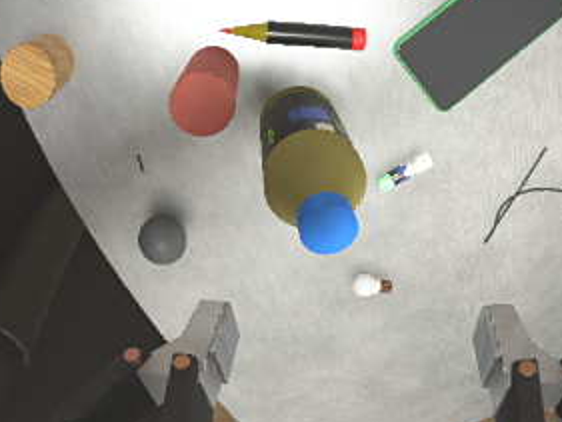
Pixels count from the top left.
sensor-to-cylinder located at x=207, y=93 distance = 23.3 cm.
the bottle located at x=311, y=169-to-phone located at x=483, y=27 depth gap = 6.1 cm.
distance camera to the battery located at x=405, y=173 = 34.5 cm.
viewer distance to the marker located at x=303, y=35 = 27.4 cm.
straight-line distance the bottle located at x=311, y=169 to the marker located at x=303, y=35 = 11.2 cm.
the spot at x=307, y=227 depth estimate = 20.6 cm.
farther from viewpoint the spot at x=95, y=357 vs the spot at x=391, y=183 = The spot at x=95, y=357.
